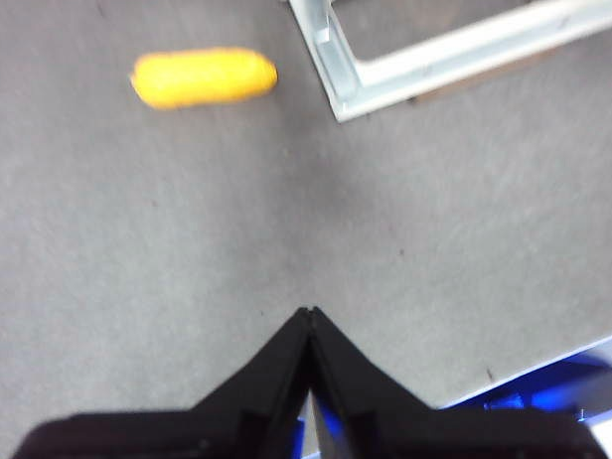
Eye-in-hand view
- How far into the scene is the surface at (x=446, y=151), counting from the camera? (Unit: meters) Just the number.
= 0.409
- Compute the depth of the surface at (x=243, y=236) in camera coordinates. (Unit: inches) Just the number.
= 16.2
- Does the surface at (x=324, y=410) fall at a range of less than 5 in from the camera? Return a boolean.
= true
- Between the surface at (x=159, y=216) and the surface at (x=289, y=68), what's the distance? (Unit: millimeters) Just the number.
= 193
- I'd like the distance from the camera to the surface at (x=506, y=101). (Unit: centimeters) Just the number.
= 41.5
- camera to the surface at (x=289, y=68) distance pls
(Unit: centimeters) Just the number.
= 45.1
